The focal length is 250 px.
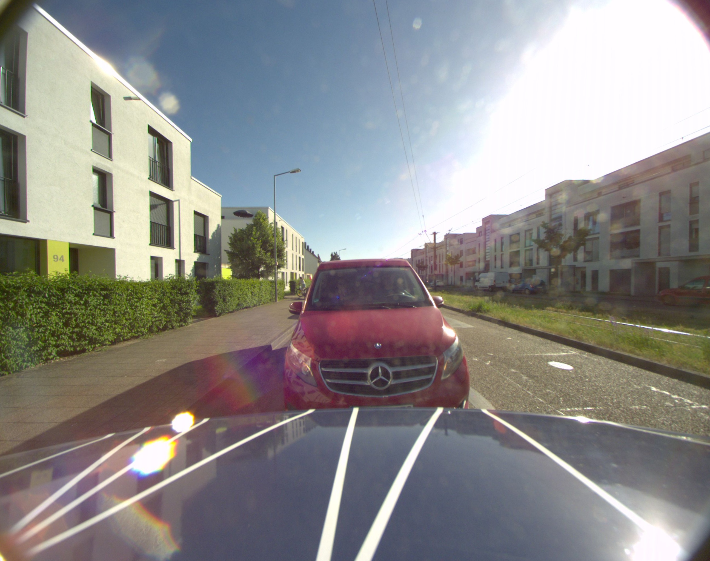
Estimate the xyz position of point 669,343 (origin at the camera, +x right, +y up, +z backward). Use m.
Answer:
(7.92, -1.51, -6.30)

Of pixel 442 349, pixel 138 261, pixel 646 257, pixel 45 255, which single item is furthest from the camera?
pixel 646 257

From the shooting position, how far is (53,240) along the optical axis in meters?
7.34

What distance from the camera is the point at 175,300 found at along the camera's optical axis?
23.8 feet

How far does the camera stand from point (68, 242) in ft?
25.4

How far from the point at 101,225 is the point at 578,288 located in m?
41.1

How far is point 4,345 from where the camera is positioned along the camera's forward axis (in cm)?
376

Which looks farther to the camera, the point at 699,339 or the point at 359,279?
the point at 699,339

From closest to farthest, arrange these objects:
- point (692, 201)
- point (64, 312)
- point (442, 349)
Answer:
1. point (442, 349)
2. point (64, 312)
3. point (692, 201)

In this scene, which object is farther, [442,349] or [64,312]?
[64,312]

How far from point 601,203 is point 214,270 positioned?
36111mm

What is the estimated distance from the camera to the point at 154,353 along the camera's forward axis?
214 inches

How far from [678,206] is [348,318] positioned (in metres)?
30.9

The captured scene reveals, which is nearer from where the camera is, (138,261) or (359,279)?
(359,279)

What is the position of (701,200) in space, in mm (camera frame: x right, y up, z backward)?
(25107, 6023, -18137)

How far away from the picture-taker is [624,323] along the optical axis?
8.94 meters

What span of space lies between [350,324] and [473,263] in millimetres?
62342

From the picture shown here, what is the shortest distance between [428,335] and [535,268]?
34944 millimetres

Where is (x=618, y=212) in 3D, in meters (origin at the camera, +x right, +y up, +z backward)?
(25.75, 6.93, -24.50)

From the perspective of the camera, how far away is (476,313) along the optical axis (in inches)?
394

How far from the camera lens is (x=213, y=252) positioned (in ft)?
51.6

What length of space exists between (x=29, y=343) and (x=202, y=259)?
1137 centimetres

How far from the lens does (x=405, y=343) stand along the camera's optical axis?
7.85 ft
